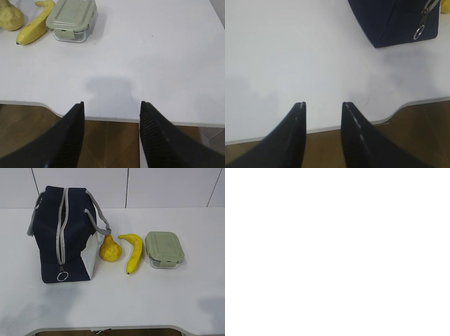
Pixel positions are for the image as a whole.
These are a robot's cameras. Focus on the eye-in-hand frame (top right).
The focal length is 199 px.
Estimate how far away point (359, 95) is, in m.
0.367
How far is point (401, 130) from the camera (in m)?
0.990
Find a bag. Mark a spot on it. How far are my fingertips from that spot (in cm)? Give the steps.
Where the fingertips would meet: pixel (324, 123), depth ≈ 12.0 cm
Bag: pixel (393, 10), depth ≈ 34.2 cm
Forward = object depth - fingertip depth = 34.2 - 12.0 = 22.2 cm
Right of the fingertips ≈ 12.2 cm
Down from the fingertips ≈ -12.7 cm
Distance = √(forward² + right² + down²) = √(22.2² + 12.2² + (-12.7)²) = 28.3 cm
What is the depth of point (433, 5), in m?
0.324
